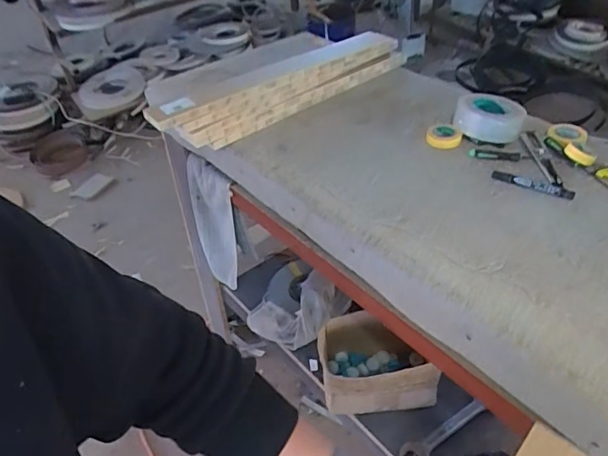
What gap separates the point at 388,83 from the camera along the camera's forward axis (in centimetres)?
106.7

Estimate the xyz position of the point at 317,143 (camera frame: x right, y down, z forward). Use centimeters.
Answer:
(2.5, -15.3, 91.3)

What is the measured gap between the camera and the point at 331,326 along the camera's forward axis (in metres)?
1.222

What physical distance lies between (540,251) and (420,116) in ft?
1.292

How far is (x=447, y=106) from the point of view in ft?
3.337

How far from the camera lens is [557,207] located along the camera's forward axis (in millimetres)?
794

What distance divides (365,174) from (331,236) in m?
0.135

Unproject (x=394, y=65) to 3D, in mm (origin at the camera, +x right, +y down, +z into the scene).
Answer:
(211, -379, 1177)

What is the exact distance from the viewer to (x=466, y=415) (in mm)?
1174

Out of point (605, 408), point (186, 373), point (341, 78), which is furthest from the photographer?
point (341, 78)

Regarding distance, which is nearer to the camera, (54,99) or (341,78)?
(341,78)

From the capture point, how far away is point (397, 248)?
755 millimetres

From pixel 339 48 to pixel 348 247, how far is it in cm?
46.9

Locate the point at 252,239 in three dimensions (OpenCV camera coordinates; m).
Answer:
(-0.164, 0.036, 1.618)

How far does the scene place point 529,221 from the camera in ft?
2.548

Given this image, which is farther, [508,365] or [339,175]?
[339,175]

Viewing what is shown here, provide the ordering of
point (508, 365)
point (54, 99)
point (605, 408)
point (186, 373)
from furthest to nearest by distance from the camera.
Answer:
point (54, 99) > point (508, 365) > point (605, 408) > point (186, 373)

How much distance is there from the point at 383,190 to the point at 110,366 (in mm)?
595

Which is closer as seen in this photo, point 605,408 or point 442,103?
point 605,408

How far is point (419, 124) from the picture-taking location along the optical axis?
99.9cm

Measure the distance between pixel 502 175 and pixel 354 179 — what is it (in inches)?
9.93

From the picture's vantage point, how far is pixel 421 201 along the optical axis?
81.2 cm

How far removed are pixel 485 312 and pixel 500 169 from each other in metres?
0.325
